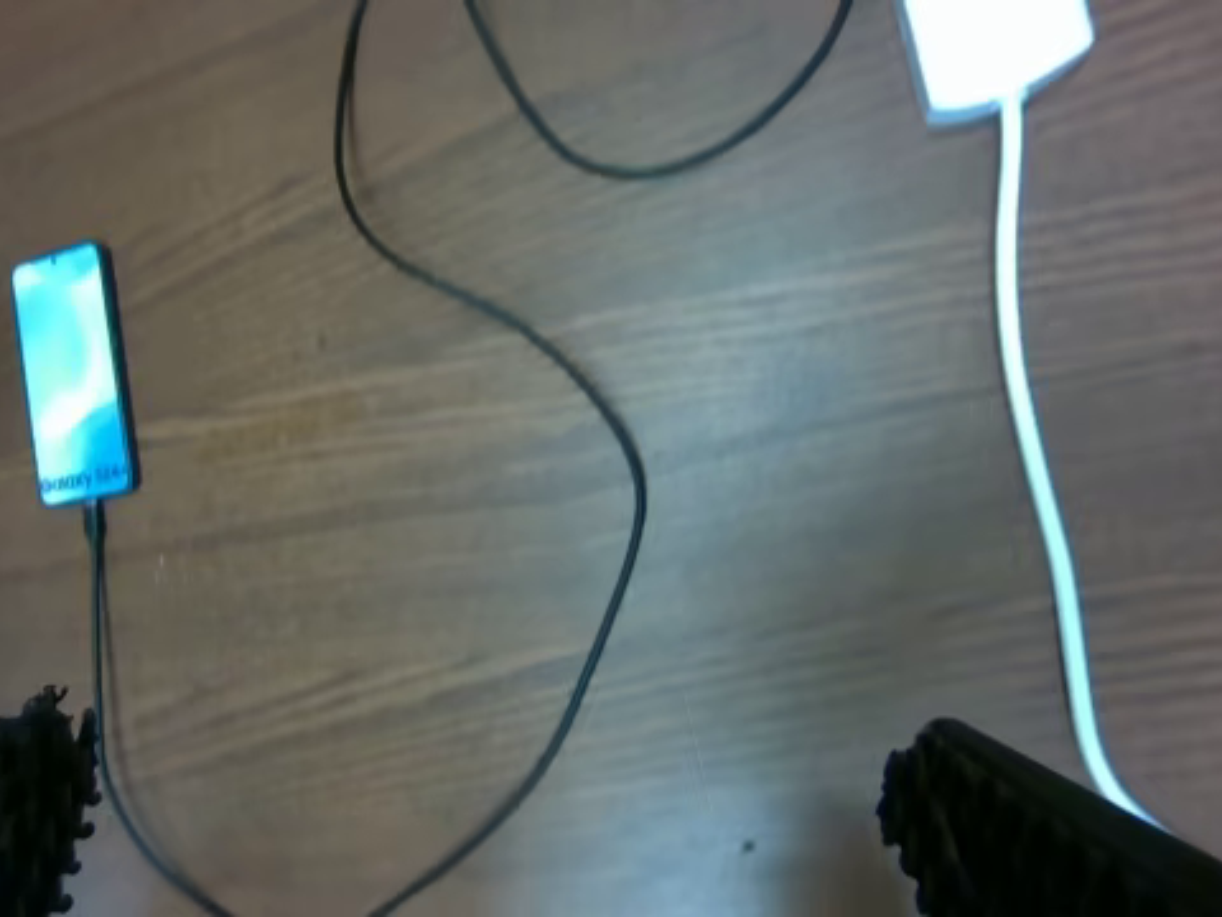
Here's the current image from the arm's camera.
Question: Relative to the photo, should the white plug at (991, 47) be pushed down or up so it arrives at the phone?
A. up
B. down
Answer: B.

Question: In the frame, is the phone to the right or to the left of the white plug?
A. right
B. left
Answer: B.

Question: If the robot picked up the phone and carried it to the white plug, would that object end up farther from the camera or closer to it than where it started?
A. farther
B. closer
Answer: B.

